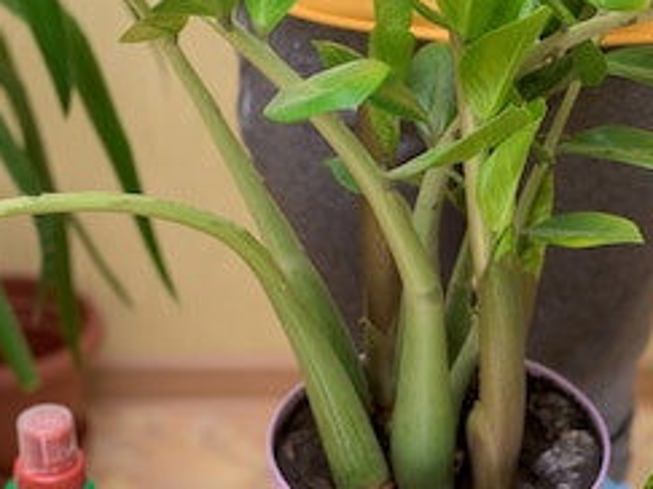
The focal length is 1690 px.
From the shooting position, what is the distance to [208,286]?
7.41ft

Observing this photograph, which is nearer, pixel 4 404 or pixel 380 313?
pixel 380 313

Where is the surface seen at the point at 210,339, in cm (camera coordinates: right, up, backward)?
(-15, -13, -231)

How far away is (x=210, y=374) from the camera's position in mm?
2325

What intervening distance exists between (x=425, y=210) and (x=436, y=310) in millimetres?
57

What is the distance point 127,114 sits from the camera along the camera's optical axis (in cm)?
210

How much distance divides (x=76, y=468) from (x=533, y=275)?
0.28m

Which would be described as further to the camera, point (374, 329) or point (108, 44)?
point (108, 44)

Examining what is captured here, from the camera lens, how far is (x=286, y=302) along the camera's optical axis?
33.5 inches

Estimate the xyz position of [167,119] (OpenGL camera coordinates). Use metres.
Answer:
(-0.20, 0.16, -2.11)

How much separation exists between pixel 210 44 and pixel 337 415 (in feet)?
3.99

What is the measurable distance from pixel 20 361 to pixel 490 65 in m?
0.95

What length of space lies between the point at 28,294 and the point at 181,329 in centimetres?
21

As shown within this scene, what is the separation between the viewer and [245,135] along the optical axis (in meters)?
1.16

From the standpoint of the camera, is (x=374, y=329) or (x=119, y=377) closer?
(x=374, y=329)

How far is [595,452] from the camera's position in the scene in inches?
35.2

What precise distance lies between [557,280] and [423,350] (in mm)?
359

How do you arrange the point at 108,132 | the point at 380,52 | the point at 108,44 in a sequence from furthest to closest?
1. the point at 108,44
2. the point at 108,132
3. the point at 380,52

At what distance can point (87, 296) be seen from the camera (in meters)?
2.26

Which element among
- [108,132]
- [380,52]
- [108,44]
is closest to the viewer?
[380,52]

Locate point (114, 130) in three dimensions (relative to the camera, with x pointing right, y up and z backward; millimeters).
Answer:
(-192, 104, -1551)

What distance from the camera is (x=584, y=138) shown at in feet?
2.69

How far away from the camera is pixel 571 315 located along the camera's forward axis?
3.92 ft
